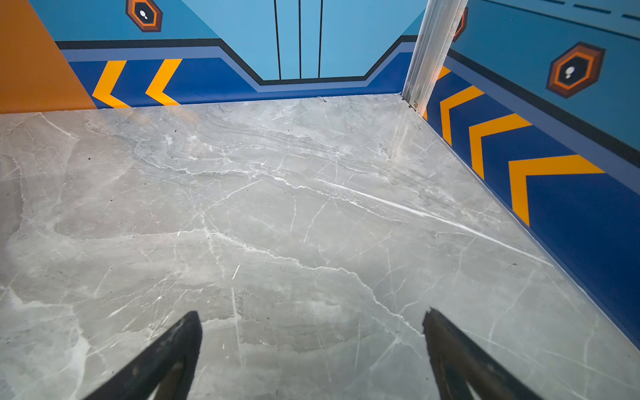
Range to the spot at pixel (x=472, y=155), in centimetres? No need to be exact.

approximately 35cm

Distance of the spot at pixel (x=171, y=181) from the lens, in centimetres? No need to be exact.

approximately 26cm

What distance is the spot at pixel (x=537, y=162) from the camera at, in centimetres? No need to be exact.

approximately 27cm

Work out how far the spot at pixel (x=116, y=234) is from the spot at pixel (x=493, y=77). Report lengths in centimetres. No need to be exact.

approximately 48cm

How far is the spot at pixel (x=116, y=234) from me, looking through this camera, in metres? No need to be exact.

approximately 0.21m

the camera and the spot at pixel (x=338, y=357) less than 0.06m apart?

no

